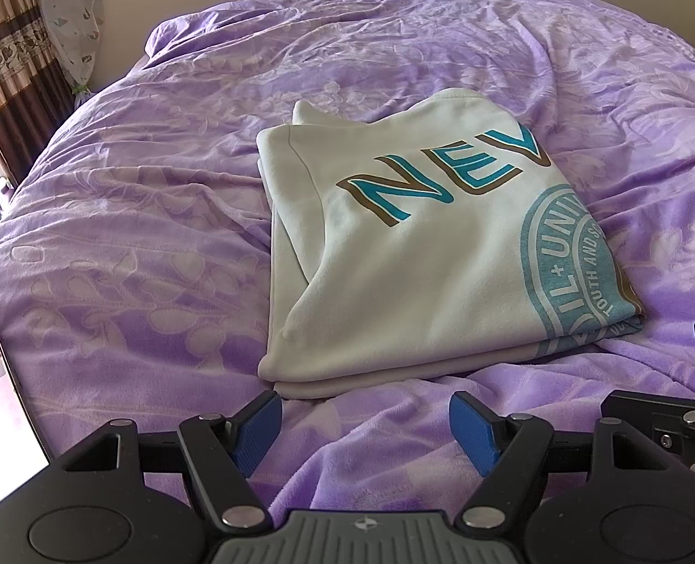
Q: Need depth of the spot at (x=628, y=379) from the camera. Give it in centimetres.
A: 18.4 cm
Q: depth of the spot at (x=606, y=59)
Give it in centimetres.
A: 54.3 cm
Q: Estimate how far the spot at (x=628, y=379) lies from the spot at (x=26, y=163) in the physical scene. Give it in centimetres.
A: 187.5 cm
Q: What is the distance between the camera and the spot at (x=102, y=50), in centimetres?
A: 158.0 cm
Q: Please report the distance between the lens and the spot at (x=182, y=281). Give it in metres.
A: 0.250 m
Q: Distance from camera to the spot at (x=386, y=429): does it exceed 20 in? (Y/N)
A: N
